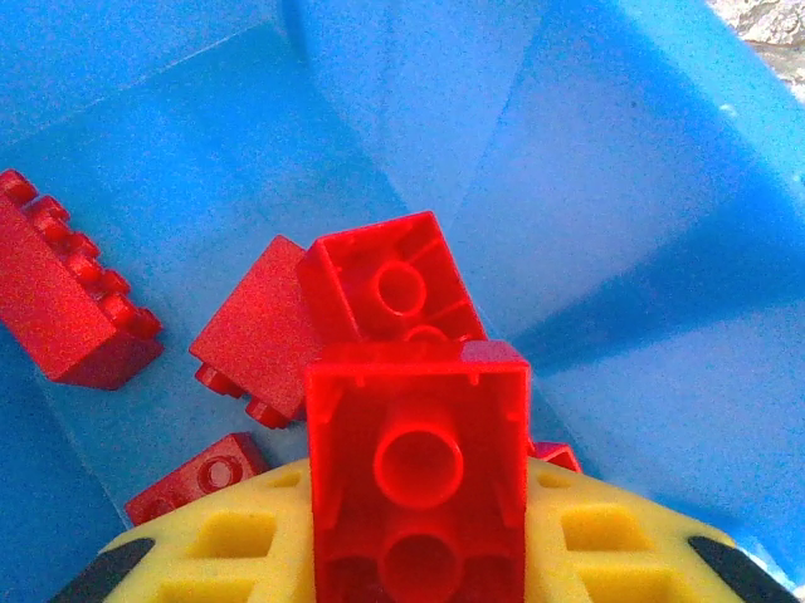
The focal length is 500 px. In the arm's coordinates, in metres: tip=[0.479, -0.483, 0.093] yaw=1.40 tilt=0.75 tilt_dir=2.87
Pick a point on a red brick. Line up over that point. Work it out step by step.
Red brick: at (418, 472)
Where the gripper would land: (415, 487)
Offset right in the picture: about -0.003 m
Offset up in the picture: about 0.004 m
Picture right, in the arm's axes = (cos(yaw), sin(yaw)) = (cos(1.40), sin(1.40)) = (0.170, 0.985)
Picture up, in the arm's axes = (-sin(yaw), cos(yaw)) = (-0.985, 0.170)
Move = offset right * picture right + offset up * picture up = -0.003 * (0.170, 0.985) + 0.004 * (-0.985, 0.170) = (-0.004, -0.002) m
New position = tip + move = (0.479, -0.483) + (-0.004, -0.002) = (0.475, -0.485) m
Length of the move = sqrt((-0.004)^2 + (-0.002)^2) = 0.004 m
Lined up before moving (within 0.02 m)? 0.004 < 0.02, so yes
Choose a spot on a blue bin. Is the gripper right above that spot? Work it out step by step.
Blue bin: at (604, 190)
Where the gripper would land: (415, 487)
Offset right in the picture: about 0.030 m
Offset up in the picture: about 0.049 m
Picture right, in the arm's axes = (cos(yaw), sin(yaw)) = (cos(1.40), sin(1.40)) = (0.170, 0.985)
Picture up, in the arm's axes = (-sin(yaw), cos(yaw)) = (-0.985, 0.170)
Move = offset right * picture right + offset up * picture up = 0.030 * (0.170, 0.985) + 0.049 * (-0.985, 0.170) = (-0.043, 0.038) m
New position = tip + move = (0.479, -0.483) + (-0.043, 0.038) = (0.436, -0.445) m
Length of the move = sqrt((-0.043)^2 + 0.038^2) = 0.057 m
Lined up (within 0.02 m)? 0.057 >= 0.02, so no
